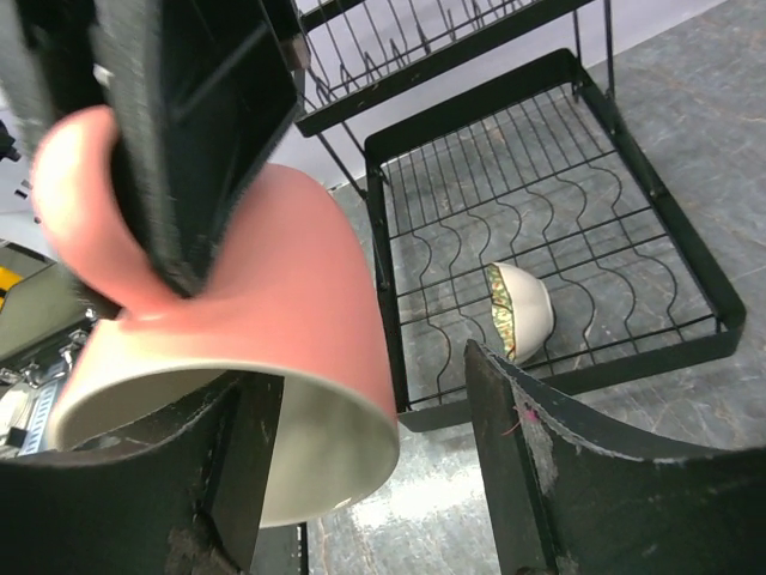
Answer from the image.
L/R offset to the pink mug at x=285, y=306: Left 2 cm
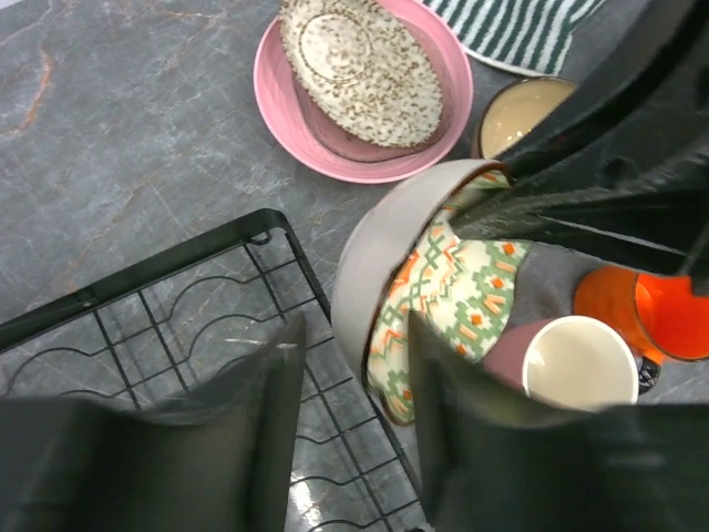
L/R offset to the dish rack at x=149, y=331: Left 17 cm
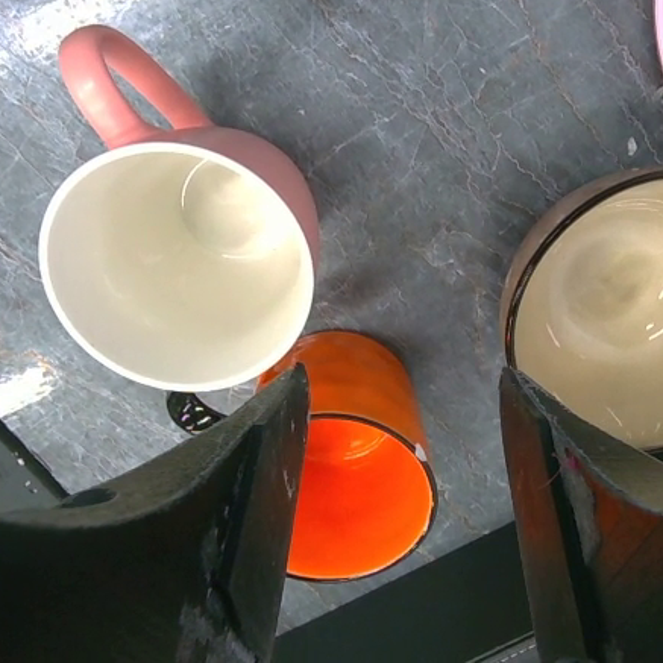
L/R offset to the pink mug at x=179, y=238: Left 10 cm
